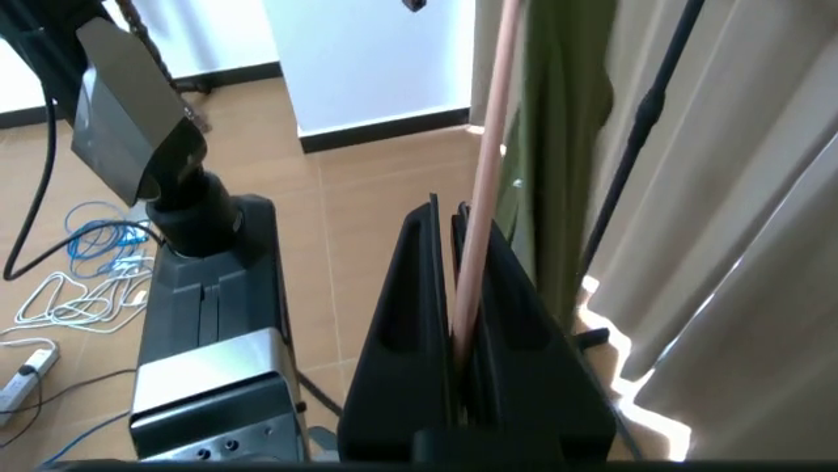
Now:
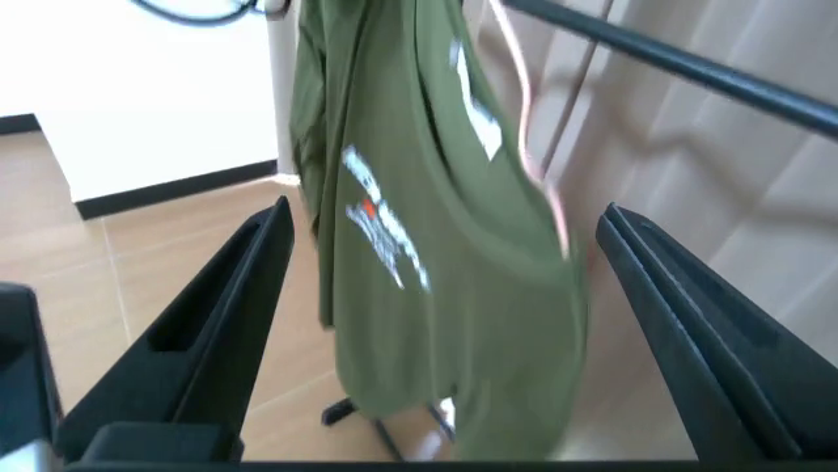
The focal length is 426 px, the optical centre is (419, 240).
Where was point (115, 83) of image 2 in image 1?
[339, 32]
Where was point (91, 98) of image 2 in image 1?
[319, 47]
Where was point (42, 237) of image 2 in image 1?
[276, 165]
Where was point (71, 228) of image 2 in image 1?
[295, 160]
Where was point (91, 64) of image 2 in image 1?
[322, 16]
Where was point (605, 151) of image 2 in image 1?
out of view
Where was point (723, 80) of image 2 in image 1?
out of view
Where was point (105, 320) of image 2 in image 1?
[313, 240]
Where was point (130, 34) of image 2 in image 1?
out of view
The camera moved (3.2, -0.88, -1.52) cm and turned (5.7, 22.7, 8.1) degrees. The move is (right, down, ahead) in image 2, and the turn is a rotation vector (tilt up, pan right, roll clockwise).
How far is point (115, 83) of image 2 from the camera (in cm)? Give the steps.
In image 1: (339, 32)
Lens distortion: small
Without the rotation = (339, 32) rotated by (-5.7, -22.7, -8.1) degrees = (116, 77)
Parallax in y = 77 - 83 = -6 px, too small to triangulate
Depth ≈ 151.1 cm
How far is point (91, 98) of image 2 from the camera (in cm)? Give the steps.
In image 1: (319, 47)
Lens distortion: too large to triangulate
Depth ≈ 150.5 cm
